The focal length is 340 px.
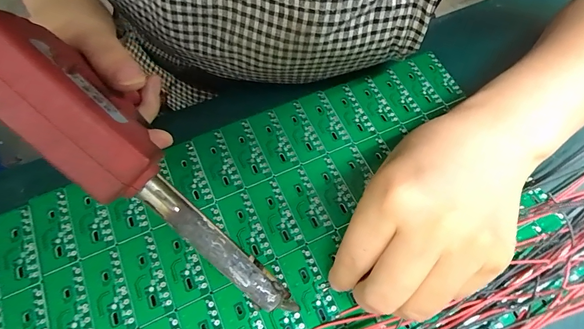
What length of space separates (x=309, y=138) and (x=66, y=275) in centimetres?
16.5

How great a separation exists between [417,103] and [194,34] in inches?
6.52

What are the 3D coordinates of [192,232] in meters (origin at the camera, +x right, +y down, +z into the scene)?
(-0.043, 0.029, 0.150)

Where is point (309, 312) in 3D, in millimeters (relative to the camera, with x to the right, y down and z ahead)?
(10, 83, 193)

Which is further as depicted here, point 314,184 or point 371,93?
point 371,93

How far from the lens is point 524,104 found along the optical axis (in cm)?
17.8

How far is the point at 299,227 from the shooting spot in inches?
8.34

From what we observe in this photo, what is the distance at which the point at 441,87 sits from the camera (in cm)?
25.9

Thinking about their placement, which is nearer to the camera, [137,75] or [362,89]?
[137,75]

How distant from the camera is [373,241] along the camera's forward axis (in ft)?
0.483

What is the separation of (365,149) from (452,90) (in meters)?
0.090

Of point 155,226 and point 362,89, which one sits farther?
point 362,89

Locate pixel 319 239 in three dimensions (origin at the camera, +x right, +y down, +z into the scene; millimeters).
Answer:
(18, 46, 209)

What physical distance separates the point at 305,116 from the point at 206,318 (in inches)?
5.58

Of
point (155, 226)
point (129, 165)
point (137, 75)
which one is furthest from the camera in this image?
point (155, 226)

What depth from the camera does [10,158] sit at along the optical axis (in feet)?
3.155

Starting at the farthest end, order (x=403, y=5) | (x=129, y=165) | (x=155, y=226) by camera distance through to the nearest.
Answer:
(x=155, y=226) > (x=403, y=5) > (x=129, y=165)

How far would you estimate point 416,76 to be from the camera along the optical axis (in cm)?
26.1

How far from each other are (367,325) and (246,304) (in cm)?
6.7

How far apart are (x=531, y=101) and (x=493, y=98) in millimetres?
20

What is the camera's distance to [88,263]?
7.76 inches

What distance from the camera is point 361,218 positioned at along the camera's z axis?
151 millimetres

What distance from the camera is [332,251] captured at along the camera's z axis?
0.207 metres
